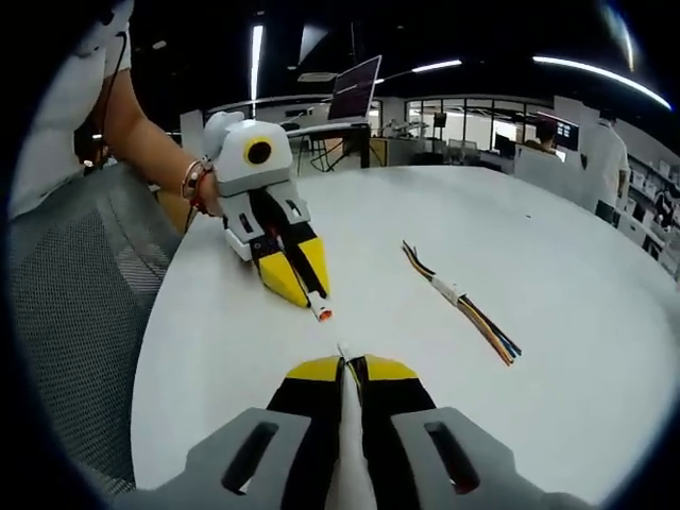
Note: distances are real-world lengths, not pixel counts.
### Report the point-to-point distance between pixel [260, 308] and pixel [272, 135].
14.9 cm

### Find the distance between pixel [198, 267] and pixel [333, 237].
16.6 cm

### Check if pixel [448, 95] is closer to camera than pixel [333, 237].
No

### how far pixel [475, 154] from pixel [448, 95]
207.5 cm

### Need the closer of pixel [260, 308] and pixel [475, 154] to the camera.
Pixel [260, 308]

